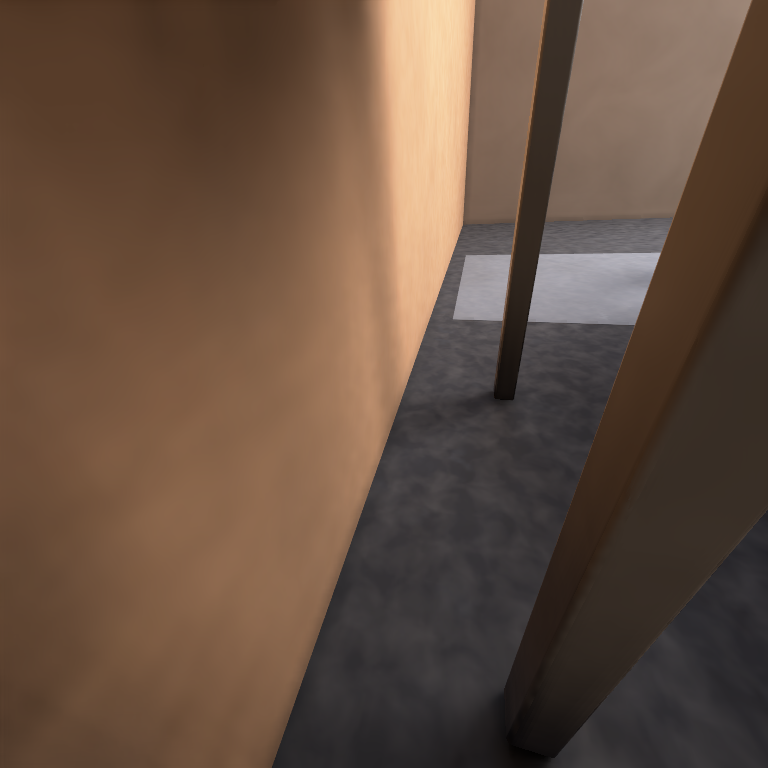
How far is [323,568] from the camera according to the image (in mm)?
397

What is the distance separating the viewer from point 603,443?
15.0cm

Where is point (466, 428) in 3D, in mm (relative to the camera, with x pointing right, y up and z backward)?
(169, -91, -690)

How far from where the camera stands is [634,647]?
0.177m

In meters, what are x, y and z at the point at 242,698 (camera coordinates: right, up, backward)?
(-0.108, -0.240, -0.257)

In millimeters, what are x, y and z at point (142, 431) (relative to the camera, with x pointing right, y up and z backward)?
(-115, -23, -160)

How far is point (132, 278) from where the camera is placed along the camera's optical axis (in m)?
0.149

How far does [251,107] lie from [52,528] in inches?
9.87

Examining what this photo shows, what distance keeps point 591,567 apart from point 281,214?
29.3 cm

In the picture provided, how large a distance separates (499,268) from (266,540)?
170.5 centimetres

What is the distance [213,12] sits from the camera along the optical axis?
18.0cm

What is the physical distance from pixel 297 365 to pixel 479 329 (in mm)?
896

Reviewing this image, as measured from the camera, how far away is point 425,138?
830mm

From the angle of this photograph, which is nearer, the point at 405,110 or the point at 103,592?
the point at 103,592

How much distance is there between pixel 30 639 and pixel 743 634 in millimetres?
611

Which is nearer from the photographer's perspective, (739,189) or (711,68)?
(739,189)

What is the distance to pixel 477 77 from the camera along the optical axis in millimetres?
2421

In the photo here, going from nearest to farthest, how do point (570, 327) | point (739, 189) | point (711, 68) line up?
1. point (739, 189)
2. point (570, 327)
3. point (711, 68)

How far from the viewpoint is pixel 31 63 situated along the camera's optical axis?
11.1 cm

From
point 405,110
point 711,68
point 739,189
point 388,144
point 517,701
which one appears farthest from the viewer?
point 711,68

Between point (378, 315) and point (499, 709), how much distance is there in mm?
497

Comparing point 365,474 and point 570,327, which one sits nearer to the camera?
point 365,474

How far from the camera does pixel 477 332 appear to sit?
3.520 ft
